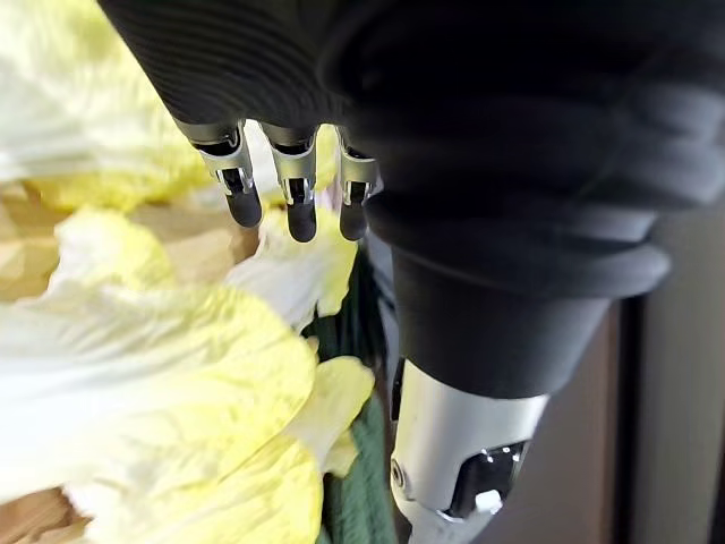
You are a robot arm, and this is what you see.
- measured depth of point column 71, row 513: 15.3 centimeters
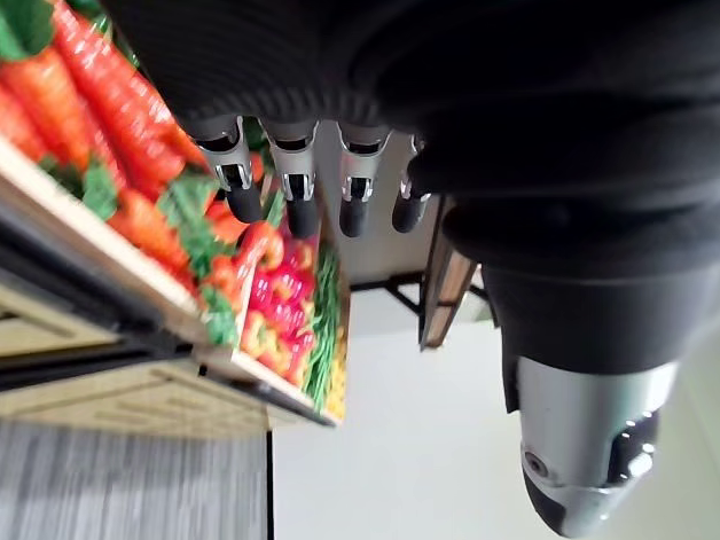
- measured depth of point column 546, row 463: 16.7 centimeters
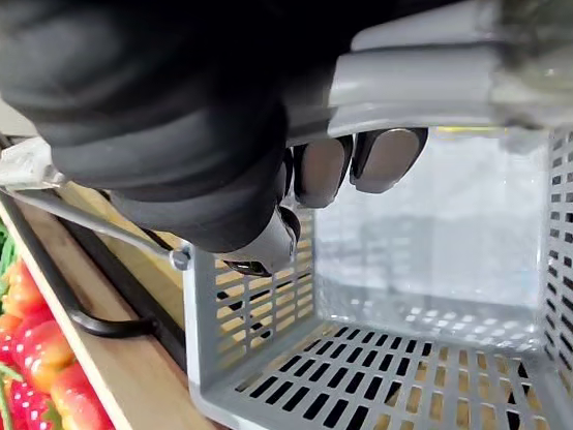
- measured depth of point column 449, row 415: 22.4 centimeters
